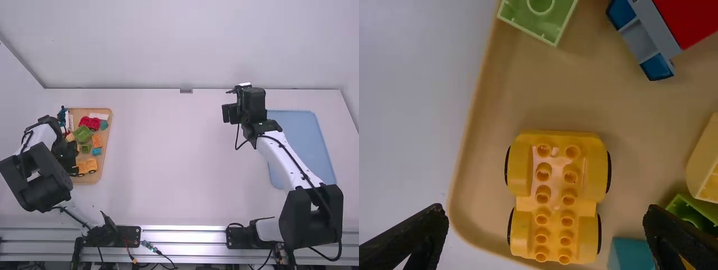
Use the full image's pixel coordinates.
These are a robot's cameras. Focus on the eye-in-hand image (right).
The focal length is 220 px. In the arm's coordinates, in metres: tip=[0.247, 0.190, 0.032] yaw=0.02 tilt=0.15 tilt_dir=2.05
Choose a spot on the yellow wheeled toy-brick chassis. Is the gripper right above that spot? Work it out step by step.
Yellow wheeled toy-brick chassis: at (555, 194)
Where the gripper would land: (548, 173)
Error right in the picture ≈ 0.005 m
Error up in the picture ≈ -0.016 m
Picture right, in the arm's axes = (cos(yaw), sin(yaw)) = (cos(0.02), sin(0.02)) = (1.000, 0.020)
Picture up, in the arm's axes = (-sin(yaw), cos(yaw)) = (-0.020, 1.000)
Move = error right · picture right + error up · picture up = 0.005 · (1.000, 0.020) + (-0.016) · (-0.020, 1.000) = (0.005, -0.016) m
Goal = tip + move = (0.247, 0.190) + (0.005, -0.016) = (0.252, 0.174) m
Length of the move = √(0.005² + (-0.016)²) = 0.017 m
Lined up (within 0.02 m)? 0.017 < 0.02, so yes
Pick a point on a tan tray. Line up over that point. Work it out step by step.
Tan tray: at (572, 95)
Where the gripper would land: (548, 173)
Error right in the picture ≈ 0.015 m
Error up in the picture ≈ 0.044 m
Picture right, in the arm's axes = (cos(yaw), sin(yaw)) = (cos(0.02), sin(0.02)) = (1.000, 0.020)
Picture up, in the arm's axes = (-sin(yaw), cos(yaw)) = (-0.020, 1.000)
Move = error right · picture right + error up · picture up = 0.015 · (1.000, 0.020) + 0.044 · (-0.020, 1.000) = (0.014, 0.044) m
Goal = tip + move = (0.247, 0.190) + (0.014, 0.044) = (0.261, 0.234) m
Length of the move = √(0.014² + 0.044²) = 0.046 m
Lined up to begin with (within 0.02 m)? 0.046 ≥ 0.02, so no
